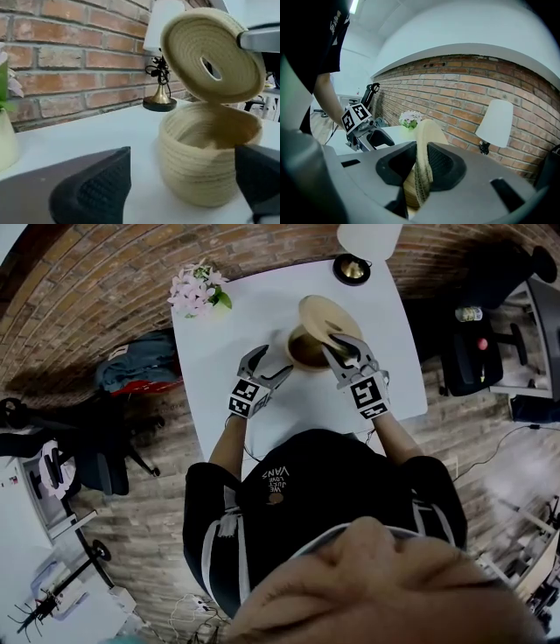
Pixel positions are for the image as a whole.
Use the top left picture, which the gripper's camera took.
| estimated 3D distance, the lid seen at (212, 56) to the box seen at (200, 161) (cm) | 16.1 |
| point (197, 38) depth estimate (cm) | 17.2 |
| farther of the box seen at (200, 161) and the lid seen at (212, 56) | lid |
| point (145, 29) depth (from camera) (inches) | 18.2 |
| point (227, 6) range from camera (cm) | 70.5 |
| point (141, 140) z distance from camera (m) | 0.317 |
